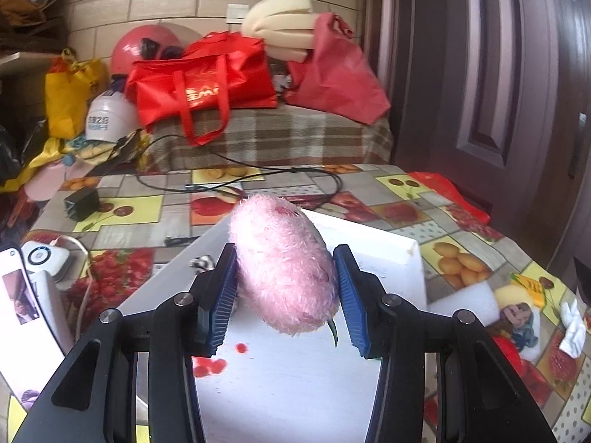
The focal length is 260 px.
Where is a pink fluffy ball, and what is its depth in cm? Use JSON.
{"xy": [285, 264], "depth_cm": 10.0}
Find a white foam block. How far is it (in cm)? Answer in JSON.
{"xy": [477, 299], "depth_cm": 18.8}
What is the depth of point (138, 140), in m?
0.687
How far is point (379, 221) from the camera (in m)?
0.432
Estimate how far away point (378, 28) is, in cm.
79.5
